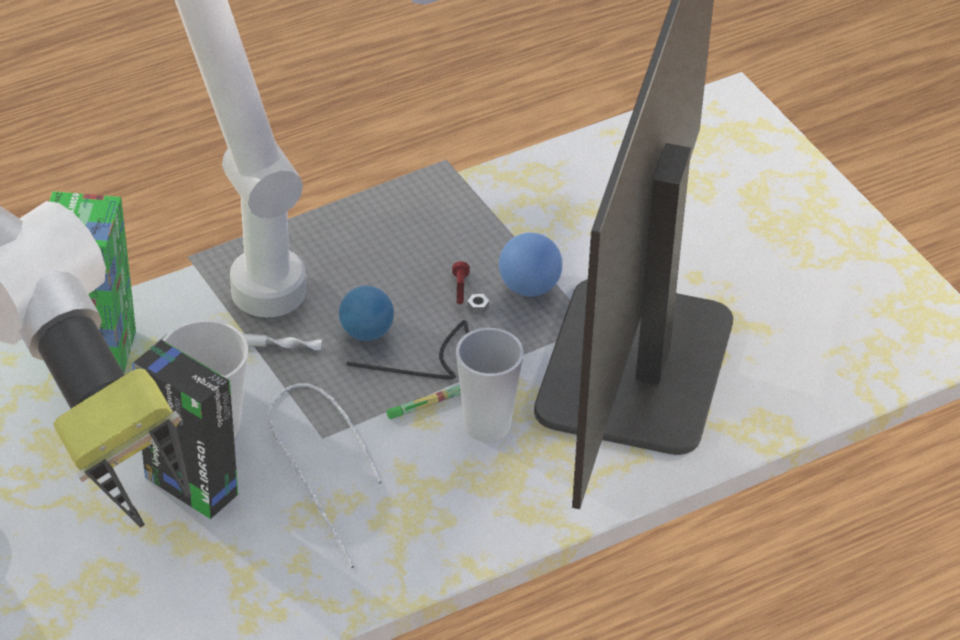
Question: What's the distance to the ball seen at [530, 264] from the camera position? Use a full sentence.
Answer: The camera's distance to the ball seen at [530, 264] comes out to 8.4 feet.

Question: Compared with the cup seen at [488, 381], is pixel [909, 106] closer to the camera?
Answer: No

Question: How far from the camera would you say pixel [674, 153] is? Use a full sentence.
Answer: Judging by eye, pixel [674, 153] is 7.7 feet from the camera.

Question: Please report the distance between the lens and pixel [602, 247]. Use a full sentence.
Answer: In camera coordinates, pixel [602, 247] has a depth of 6.8 feet.

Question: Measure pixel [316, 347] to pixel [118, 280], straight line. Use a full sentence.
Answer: Pixel [316, 347] and pixel [118, 280] are 0.7 feet apart.

